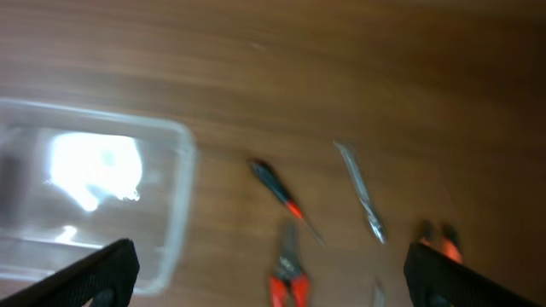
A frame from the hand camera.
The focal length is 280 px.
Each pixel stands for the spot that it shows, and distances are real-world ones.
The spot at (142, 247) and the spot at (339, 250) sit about 27.5 cm from each other.
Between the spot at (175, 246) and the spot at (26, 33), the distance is 38.5 cm.
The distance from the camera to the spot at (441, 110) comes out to 42.0 cm.
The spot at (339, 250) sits 39.1 cm from the camera.
